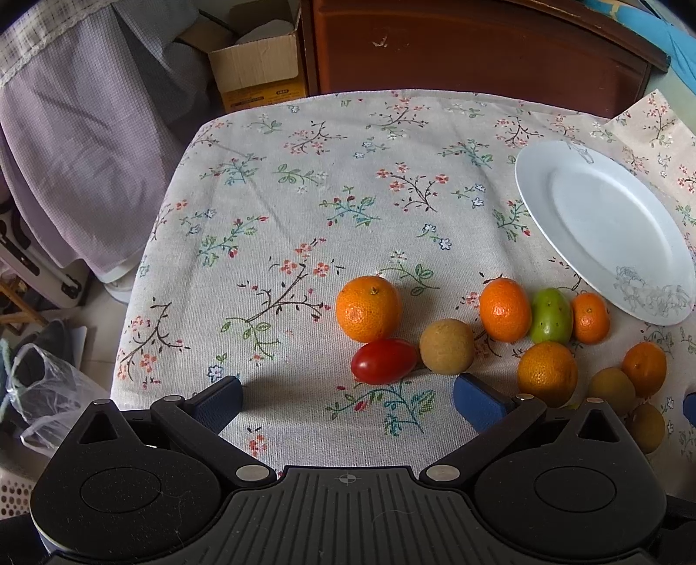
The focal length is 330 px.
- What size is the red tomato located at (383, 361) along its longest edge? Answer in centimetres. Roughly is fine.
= 3
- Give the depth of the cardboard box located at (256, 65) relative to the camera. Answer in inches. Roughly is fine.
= 14
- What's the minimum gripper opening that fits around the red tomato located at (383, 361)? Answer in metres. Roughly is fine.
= 0.02
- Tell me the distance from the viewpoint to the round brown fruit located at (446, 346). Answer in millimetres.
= 139
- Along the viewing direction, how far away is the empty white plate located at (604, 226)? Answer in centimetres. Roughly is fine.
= 20
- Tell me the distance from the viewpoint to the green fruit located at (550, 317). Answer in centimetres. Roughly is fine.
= 14
